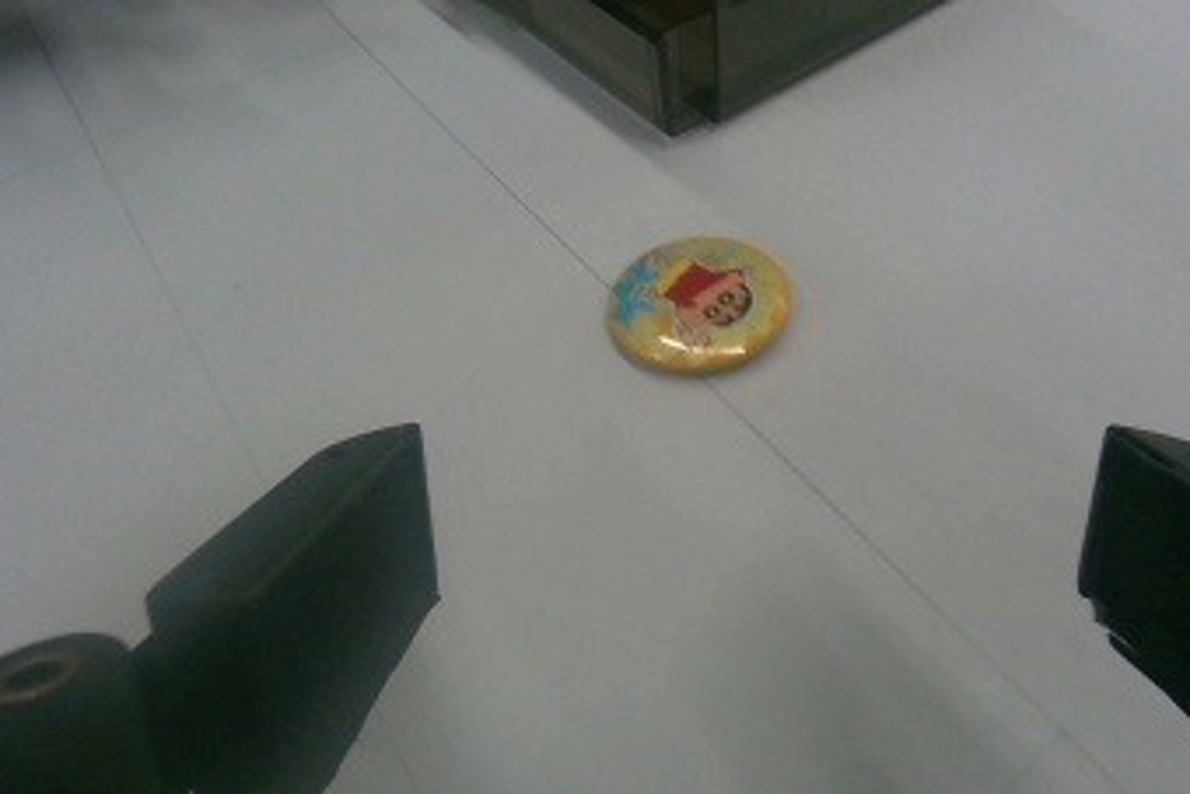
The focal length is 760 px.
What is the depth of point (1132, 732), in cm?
12.7
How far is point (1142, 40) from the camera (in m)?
0.240
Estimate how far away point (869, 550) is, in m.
0.149
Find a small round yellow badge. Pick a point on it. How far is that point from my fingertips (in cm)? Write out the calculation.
Where the fingertips would meet: pixel (748, 463), depth ≈ 11.2 cm
Small round yellow badge: pixel (701, 292), depth ≈ 18.1 cm
Ahead = object depth - fingertip depth = 18.1 - 11.2 = 6.9 cm
Right of the fingertips ≈ -0.6 cm
Down from the fingertips ≈ -3.7 cm
Straight-line distance = √(ahead² + right² + down²) = √(6.9² + (-0.6)² + (-3.7)²) = 7.9 cm
